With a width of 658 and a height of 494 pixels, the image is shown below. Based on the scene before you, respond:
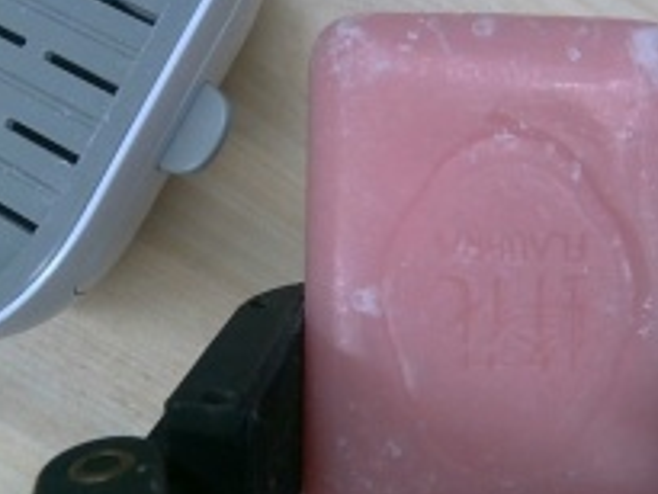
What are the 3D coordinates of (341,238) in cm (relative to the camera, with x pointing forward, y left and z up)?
(8.6, -0.2, 0.1)

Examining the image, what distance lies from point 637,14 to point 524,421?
149mm

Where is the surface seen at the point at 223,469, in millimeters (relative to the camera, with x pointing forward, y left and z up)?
(70, 10, -22)

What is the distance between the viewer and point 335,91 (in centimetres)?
8.8

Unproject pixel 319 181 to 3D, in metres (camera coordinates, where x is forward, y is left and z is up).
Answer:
(0.088, 0.001, 0.008)

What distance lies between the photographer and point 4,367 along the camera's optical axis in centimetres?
19.5

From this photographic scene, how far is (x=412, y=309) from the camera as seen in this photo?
0.083 meters

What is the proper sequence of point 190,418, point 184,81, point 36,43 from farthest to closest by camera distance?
point 36,43, point 184,81, point 190,418

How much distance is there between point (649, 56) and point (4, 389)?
178 millimetres

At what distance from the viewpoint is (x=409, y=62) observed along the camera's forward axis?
0.281 ft

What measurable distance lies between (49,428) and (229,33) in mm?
116

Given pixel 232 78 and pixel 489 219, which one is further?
pixel 232 78

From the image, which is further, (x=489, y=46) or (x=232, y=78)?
(x=232, y=78)

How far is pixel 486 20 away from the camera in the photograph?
0.281ft

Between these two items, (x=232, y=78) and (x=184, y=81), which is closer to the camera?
(x=184, y=81)

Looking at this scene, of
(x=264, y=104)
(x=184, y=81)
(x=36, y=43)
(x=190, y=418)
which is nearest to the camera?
(x=190, y=418)

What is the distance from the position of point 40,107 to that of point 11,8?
25 mm

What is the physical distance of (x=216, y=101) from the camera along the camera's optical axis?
13.5 centimetres

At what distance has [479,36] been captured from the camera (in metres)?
0.085

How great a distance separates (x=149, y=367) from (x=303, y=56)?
0.303 feet

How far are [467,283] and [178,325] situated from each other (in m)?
0.124

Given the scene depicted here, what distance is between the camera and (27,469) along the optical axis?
0.193 m

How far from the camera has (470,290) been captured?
8.2 cm
